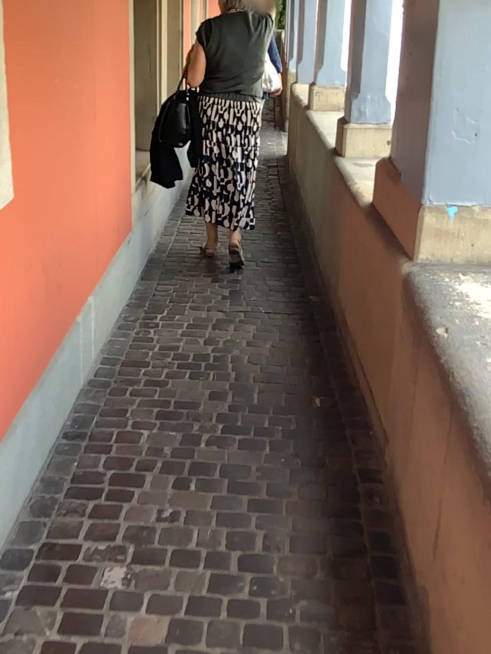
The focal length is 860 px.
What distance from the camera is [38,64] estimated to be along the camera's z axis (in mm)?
2605

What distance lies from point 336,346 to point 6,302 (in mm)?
1810

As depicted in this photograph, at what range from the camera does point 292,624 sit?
2.14 meters

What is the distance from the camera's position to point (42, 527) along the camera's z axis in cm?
246

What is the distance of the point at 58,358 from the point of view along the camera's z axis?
298 cm

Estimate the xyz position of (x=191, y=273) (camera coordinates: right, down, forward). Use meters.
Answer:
(-0.30, -0.30, 4.72)

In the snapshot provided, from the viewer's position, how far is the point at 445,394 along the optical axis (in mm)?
2030

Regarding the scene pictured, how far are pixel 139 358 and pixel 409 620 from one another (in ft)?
6.01

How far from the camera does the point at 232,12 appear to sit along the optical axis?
15.1 feet

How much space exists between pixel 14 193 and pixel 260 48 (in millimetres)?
2641

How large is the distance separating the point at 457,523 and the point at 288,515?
85 cm

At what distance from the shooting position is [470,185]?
2.68 m

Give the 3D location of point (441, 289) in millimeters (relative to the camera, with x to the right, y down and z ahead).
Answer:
(558, -106, 2434)

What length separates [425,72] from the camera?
2522 millimetres

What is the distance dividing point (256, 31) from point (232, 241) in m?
1.16

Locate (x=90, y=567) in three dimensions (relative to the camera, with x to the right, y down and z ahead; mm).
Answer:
(-411, 640, 2303)

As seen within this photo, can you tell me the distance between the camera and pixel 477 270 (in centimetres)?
265
